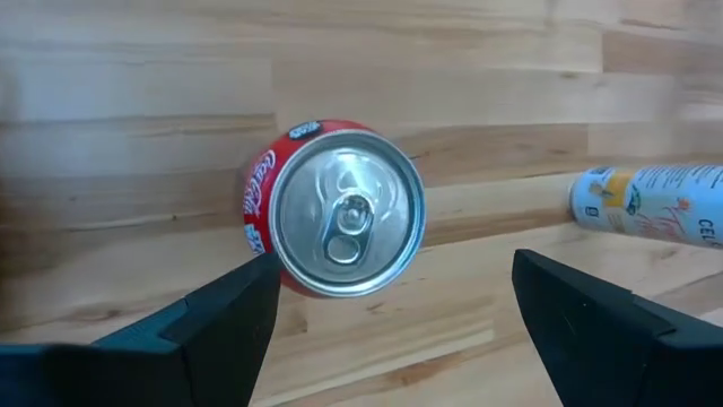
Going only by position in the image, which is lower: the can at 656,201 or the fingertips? the fingertips
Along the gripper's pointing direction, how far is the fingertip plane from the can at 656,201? 150 mm
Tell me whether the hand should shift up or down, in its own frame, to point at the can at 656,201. down
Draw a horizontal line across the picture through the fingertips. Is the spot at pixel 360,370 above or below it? below
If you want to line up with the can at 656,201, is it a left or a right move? right
